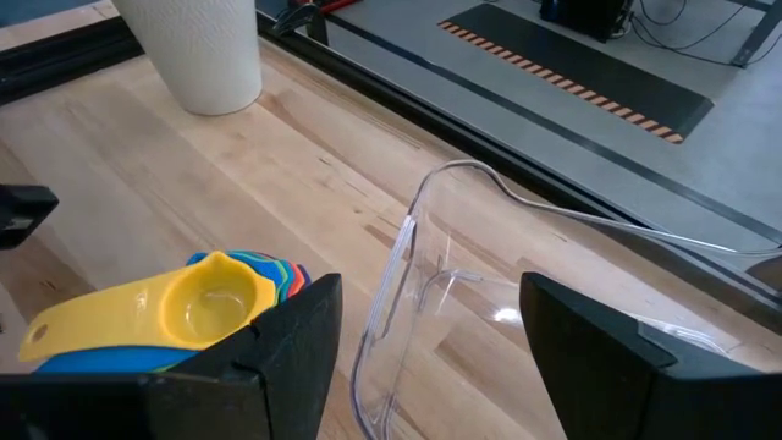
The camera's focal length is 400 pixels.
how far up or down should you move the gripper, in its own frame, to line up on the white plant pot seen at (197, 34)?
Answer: 87 mm up.
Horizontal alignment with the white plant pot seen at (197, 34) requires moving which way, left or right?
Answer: Left.
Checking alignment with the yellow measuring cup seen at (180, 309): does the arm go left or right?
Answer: Left.
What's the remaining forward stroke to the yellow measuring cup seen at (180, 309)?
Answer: About 92 mm.
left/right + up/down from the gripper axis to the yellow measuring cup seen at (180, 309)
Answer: 132 mm left, 68 mm down.
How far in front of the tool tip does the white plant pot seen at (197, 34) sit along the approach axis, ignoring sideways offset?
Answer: About 294 mm.
